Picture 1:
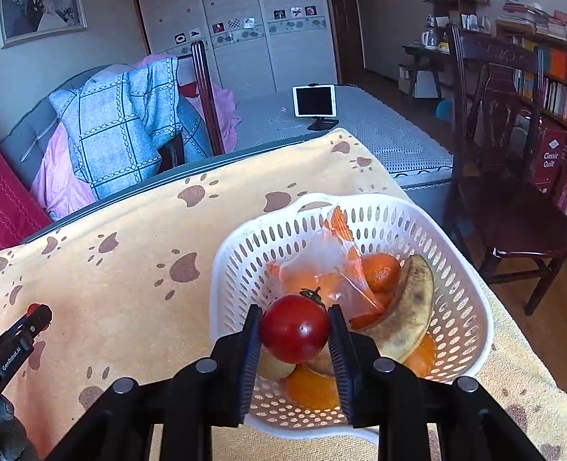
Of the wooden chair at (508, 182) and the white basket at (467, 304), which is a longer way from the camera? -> wooden chair
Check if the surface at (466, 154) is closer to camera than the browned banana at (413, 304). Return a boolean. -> False
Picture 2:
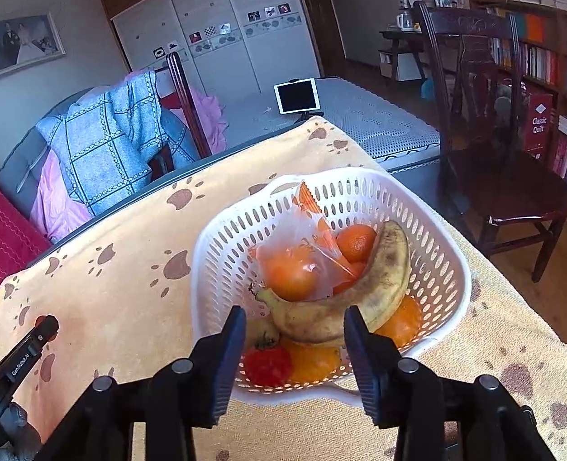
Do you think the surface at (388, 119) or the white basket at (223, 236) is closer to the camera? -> white basket at (223, 236)
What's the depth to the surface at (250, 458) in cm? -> 14.4
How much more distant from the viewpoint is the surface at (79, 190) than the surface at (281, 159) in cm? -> 15.7
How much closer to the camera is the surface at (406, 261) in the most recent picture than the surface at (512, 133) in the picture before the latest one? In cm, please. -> 54.2
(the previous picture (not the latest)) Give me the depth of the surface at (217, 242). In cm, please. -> 31.7
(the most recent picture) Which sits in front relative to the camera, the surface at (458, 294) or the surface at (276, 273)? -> surface at (458, 294)
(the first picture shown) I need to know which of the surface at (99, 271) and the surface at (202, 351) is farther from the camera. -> surface at (99, 271)
